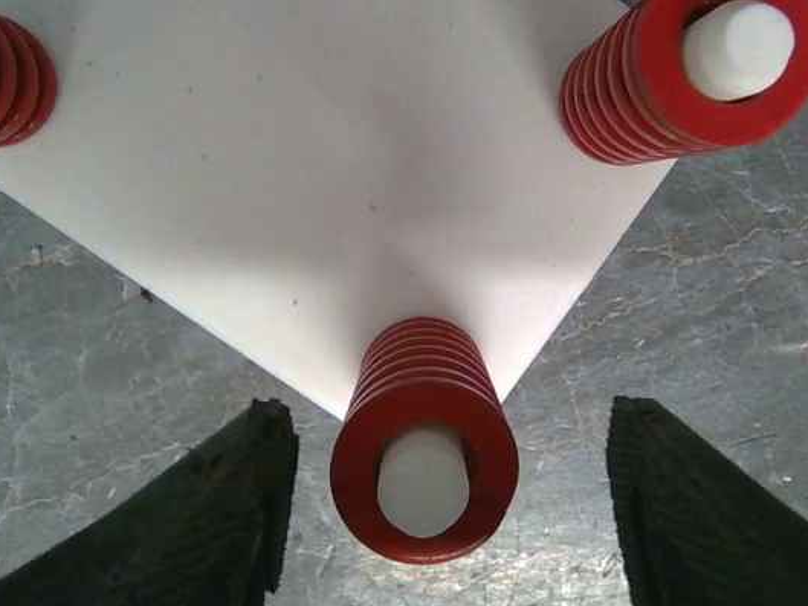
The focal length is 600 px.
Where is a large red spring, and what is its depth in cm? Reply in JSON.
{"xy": [6, 74], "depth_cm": 11.9}
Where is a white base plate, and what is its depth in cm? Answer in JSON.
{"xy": [304, 136], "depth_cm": 13.8}
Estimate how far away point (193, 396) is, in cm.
15.6
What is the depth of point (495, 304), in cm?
14.0
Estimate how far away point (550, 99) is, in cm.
13.9
